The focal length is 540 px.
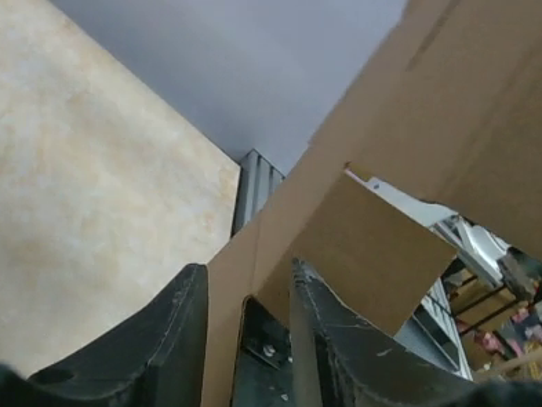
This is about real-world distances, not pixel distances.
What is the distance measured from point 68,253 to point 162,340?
42.2 centimetres

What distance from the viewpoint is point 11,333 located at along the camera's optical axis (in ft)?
1.280

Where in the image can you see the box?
(539,80)

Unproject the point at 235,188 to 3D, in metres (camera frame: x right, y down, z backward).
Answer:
(-0.054, -0.022, -0.794)

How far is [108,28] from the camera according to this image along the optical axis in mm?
788

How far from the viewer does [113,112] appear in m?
0.667

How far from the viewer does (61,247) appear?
1.556 ft

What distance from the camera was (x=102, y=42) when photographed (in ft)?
2.620

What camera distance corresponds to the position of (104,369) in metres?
0.075

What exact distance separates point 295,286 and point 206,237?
0.542 meters

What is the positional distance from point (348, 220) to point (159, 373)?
10.6 cm

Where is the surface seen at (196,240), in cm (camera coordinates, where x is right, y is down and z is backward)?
(-9.0, 4.5, -64.2)

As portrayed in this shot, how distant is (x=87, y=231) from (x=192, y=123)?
15.73 inches

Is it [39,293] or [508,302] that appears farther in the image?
[508,302]

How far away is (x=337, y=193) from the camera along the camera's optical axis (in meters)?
0.172

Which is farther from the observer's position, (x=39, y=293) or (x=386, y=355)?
(x=39, y=293)

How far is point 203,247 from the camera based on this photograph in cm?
64.2

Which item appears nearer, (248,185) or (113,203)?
(113,203)
